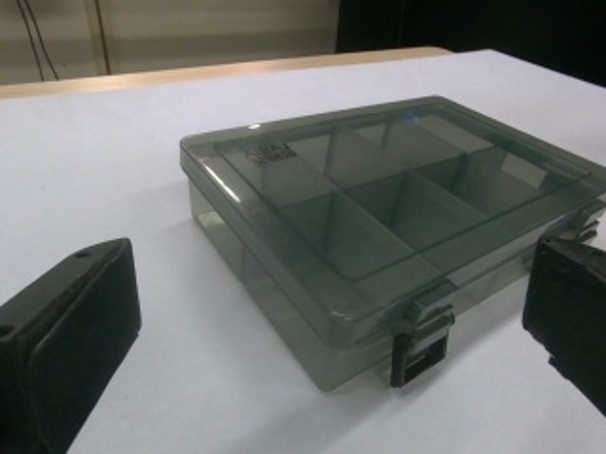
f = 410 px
**Question:** To pick up the box at (396, 209), how wide is it across?
**Answer:** Just about 19.0cm.

